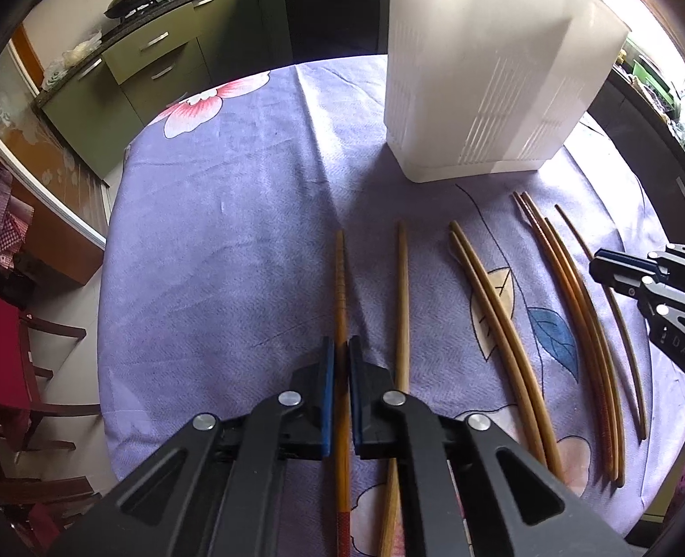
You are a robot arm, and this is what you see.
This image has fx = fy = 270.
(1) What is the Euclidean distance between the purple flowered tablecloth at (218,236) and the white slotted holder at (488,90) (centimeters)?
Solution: 17.1 centimeters
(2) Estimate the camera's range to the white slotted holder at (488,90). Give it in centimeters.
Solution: 9.4 centimeters
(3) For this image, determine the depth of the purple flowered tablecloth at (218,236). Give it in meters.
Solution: 0.155 meters
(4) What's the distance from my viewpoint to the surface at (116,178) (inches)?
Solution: 45.3 inches
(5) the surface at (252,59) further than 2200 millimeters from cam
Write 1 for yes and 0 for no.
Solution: 0
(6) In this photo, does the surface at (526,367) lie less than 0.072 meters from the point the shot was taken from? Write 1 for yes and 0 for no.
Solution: 0
